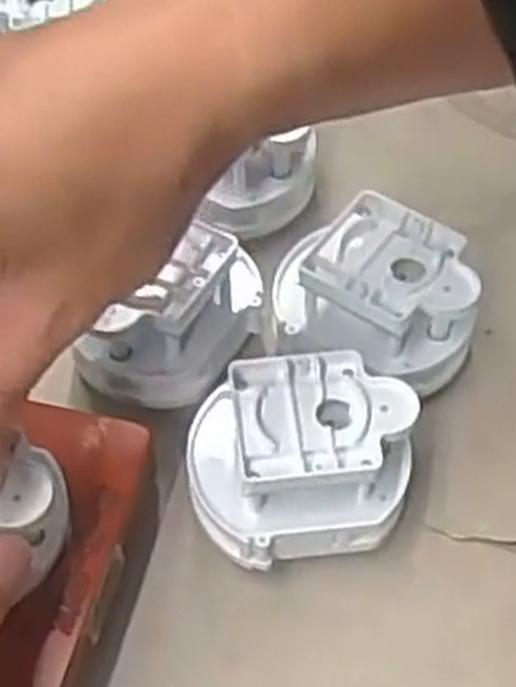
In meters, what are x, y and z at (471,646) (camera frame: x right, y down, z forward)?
(0.067, 0.096, 0.336)

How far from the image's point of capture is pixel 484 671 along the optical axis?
0.331 metres

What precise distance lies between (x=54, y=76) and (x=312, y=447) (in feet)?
0.445

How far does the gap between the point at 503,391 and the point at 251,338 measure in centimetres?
9.2

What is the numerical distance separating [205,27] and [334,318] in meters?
0.143

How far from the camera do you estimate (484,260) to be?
1.383ft

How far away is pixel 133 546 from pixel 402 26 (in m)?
0.175

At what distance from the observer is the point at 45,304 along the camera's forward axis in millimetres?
257

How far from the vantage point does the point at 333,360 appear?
13.52 inches

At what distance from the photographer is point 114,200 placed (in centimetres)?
24.8

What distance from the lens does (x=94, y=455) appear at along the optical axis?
0.345 m

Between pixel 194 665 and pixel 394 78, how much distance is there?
183mm

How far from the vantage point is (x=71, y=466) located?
1.119 feet

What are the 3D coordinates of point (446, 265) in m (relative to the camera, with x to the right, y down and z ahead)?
(0.063, -0.026, 0.364)

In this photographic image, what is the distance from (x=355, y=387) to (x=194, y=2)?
13.1cm

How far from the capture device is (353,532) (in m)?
0.335

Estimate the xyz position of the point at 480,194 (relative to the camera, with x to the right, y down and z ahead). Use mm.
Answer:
(89, -59, 441)

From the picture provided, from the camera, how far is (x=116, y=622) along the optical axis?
33.2 centimetres

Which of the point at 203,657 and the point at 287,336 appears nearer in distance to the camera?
the point at 203,657
